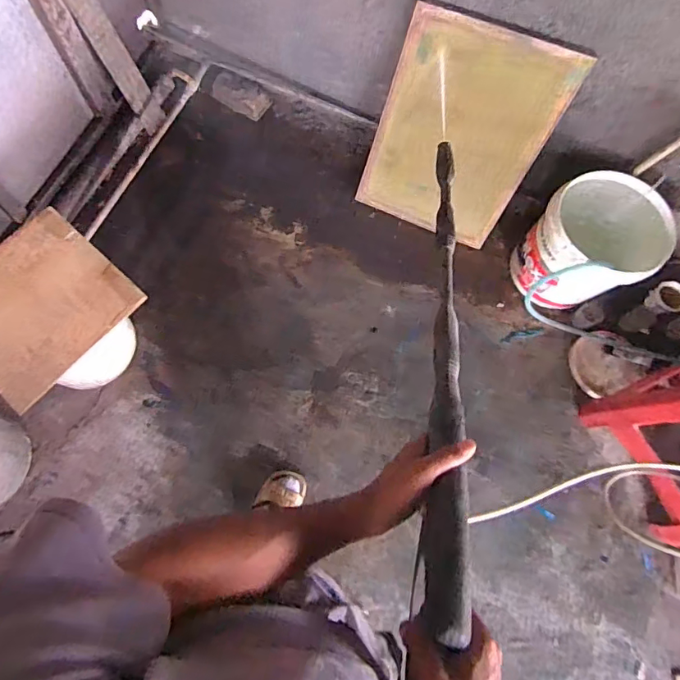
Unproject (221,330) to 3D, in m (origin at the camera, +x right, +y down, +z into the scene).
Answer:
(-0.361, -0.037, 1.444)

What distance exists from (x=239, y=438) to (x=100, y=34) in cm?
131.4

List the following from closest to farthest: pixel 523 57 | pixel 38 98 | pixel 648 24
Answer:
1. pixel 648 24
2. pixel 523 57
3. pixel 38 98

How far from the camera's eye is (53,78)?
1332 mm

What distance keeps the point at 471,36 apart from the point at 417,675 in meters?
1.289

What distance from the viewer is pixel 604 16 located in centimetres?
106.0

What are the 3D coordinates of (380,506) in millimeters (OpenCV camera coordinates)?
(36, 154, 504)

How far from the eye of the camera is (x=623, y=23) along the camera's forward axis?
1.059 metres

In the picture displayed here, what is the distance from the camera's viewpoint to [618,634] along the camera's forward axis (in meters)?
1.420

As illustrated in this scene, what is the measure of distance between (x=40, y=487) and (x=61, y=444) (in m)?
0.113

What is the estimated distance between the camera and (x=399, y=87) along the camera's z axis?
1333mm

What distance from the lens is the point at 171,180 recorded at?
1.762m

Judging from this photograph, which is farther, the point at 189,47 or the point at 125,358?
the point at 189,47

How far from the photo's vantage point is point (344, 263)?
4.848 ft

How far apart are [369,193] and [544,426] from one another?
0.890m

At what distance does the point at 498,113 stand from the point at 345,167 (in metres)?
0.561

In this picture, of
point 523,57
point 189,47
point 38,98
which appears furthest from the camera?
point 189,47

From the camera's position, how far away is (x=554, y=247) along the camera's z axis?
134.4 centimetres

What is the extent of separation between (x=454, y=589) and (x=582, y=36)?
1.239m

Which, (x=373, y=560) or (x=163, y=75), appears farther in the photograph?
(x=163, y=75)

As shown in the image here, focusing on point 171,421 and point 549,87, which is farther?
point 171,421

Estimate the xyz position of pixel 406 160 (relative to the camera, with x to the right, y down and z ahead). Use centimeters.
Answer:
(20.2, -56.3, 145.6)

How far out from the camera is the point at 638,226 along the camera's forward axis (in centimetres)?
134.4
